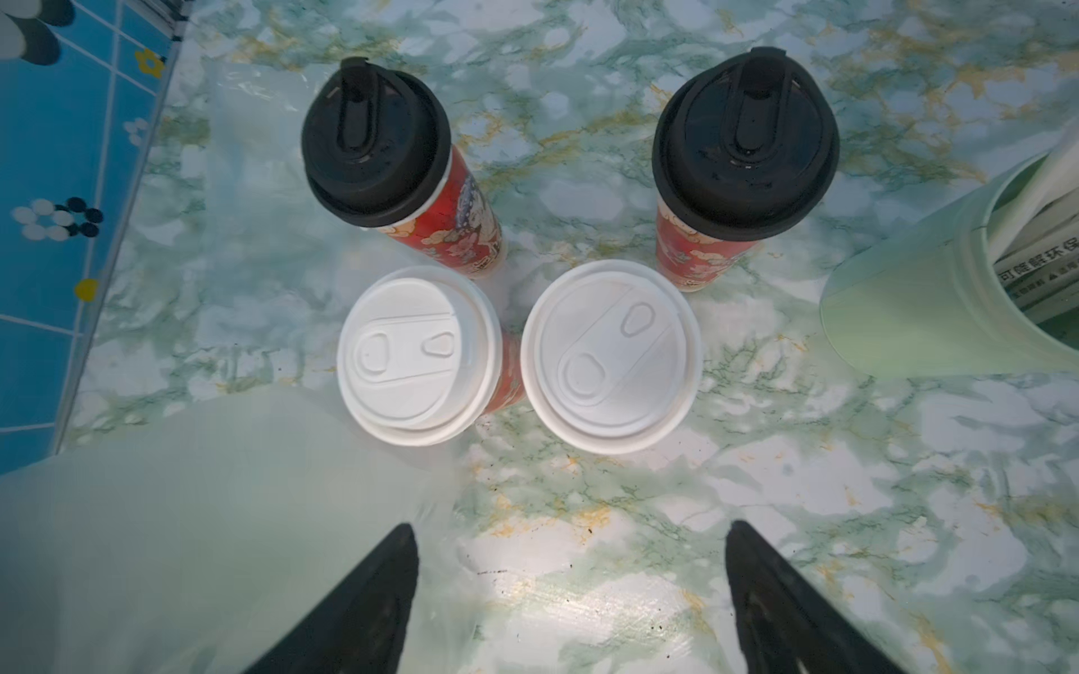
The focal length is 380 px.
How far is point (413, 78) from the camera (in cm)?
21.8
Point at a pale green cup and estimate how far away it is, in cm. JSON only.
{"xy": [919, 314], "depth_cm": 23.2}
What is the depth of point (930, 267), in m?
0.218
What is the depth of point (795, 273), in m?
0.342
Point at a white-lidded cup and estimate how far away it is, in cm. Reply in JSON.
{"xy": [612, 352], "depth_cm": 17.5}
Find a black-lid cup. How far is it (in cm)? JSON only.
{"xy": [747, 134], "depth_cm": 17.9}
